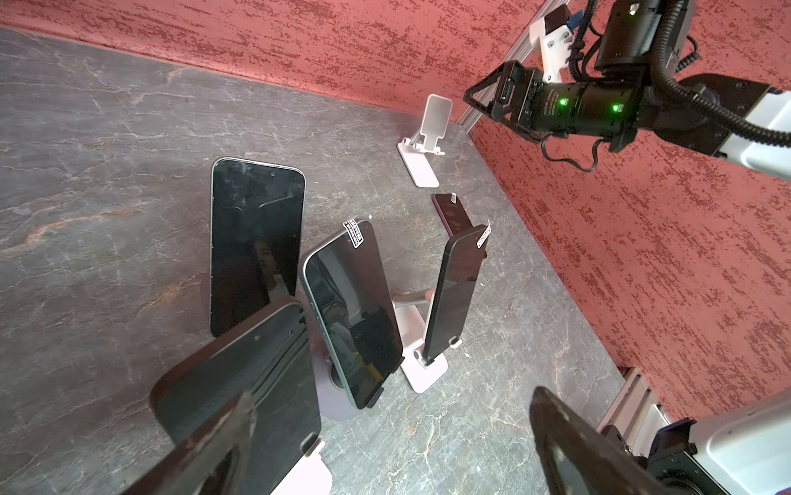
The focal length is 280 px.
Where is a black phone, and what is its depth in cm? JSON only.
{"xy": [462, 258], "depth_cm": 27.7}
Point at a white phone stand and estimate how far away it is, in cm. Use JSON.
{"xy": [438, 114], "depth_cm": 53.6}
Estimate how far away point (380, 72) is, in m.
0.611
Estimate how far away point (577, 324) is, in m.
0.596
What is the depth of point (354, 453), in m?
0.281
